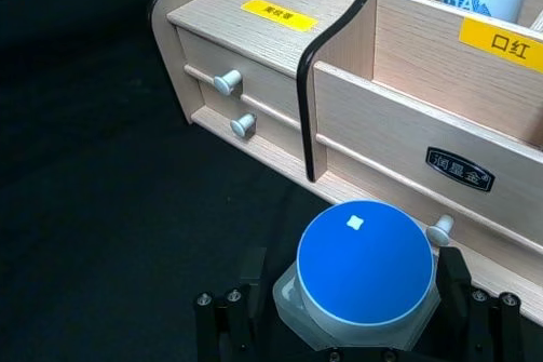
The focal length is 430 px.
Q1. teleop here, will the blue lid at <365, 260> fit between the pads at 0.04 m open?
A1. no

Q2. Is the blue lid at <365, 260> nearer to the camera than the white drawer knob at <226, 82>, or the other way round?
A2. the blue lid

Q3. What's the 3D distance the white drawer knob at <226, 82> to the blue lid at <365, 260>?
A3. 5.1 in

